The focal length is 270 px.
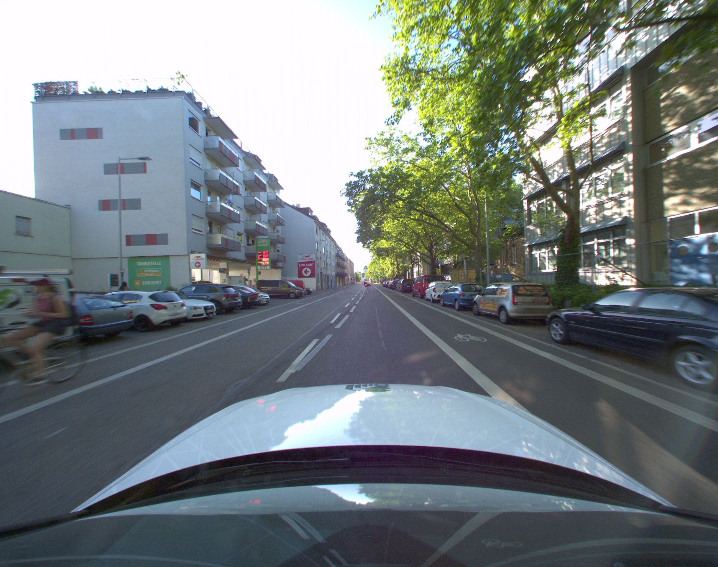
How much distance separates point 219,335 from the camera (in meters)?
8.11

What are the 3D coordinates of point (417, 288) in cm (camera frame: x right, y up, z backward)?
(476, -60, -2370)

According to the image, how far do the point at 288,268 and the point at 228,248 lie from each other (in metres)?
20.9

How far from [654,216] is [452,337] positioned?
45.2ft

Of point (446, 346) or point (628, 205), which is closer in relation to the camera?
point (446, 346)

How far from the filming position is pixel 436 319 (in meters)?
10.1

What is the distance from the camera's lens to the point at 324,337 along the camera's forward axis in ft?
23.5

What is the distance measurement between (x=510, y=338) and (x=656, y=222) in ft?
43.4

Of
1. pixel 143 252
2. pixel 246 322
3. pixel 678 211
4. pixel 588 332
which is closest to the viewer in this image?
pixel 588 332

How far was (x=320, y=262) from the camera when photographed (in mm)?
53456

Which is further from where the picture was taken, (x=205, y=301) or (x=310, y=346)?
(x=205, y=301)

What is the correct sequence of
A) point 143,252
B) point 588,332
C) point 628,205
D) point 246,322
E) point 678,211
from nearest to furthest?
point 588,332
point 246,322
point 678,211
point 628,205
point 143,252

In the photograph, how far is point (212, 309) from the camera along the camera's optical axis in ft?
41.4

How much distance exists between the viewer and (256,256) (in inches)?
1140

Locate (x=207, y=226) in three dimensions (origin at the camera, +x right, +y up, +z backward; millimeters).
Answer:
(-13988, 4943, -24055)

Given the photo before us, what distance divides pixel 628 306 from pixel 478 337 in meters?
3.02

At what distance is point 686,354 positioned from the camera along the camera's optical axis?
387 cm

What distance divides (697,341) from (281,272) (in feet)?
145

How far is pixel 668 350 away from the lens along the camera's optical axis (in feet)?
13.6

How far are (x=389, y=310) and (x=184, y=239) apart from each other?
704 inches

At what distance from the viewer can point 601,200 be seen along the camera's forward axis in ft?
49.2

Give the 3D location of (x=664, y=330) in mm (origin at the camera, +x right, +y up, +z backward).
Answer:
(4640, -740, -4148)

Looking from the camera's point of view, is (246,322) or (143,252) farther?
(143,252)
